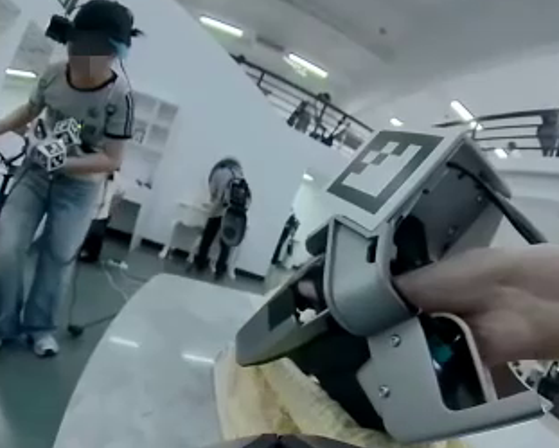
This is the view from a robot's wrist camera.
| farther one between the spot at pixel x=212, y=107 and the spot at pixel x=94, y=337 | The spot at pixel x=212, y=107 |
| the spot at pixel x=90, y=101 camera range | 0.91 metres |
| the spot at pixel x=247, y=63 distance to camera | 5.49 metres |
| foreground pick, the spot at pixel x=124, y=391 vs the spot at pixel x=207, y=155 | The spot at pixel x=124, y=391 |
